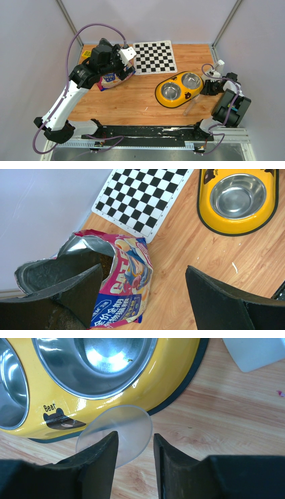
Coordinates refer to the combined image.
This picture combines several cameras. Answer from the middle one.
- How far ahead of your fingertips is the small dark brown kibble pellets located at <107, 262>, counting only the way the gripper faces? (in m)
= 0.186
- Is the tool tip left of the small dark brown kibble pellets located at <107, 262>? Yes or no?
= no
